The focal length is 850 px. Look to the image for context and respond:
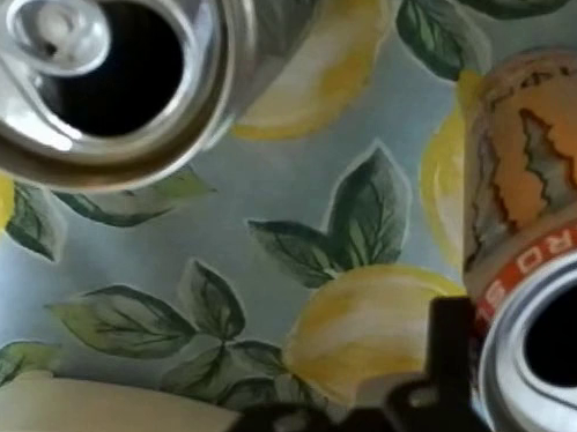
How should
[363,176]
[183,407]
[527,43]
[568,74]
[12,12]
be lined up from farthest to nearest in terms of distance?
1. [183,407]
2. [363,176]
3. [527,43]
4. [568,74]
5. [12,12]

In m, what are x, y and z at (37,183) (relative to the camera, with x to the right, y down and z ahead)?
(-0.039, -0.005, 0.149)

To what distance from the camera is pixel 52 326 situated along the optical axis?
349mm

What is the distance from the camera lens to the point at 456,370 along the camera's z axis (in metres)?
0.131

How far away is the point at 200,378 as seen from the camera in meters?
0.345

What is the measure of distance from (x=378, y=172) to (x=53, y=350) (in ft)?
0.488

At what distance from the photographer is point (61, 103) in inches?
5.72

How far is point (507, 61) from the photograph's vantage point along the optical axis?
0.270 metres

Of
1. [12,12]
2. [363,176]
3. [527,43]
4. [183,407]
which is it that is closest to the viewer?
[12,12]

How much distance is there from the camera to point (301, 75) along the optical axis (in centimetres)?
29.0

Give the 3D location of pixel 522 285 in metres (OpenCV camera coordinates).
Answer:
(0.039, 0.012, 0.139)

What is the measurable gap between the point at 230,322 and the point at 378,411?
8.27 inches

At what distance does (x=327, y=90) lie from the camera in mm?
290

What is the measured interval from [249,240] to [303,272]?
23 mm

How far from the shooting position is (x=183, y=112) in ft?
0.465

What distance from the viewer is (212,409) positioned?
33.3 cm

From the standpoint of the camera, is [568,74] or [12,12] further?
[568,74]

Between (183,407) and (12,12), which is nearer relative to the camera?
(12,12)

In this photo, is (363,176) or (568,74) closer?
(568,74)

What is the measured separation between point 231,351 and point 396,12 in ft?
0.477

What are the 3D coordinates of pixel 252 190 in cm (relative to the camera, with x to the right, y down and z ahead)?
(-1.2, -0.9, 30.9)

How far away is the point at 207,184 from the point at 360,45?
2.93 inches

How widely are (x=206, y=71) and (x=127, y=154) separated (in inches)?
0.78
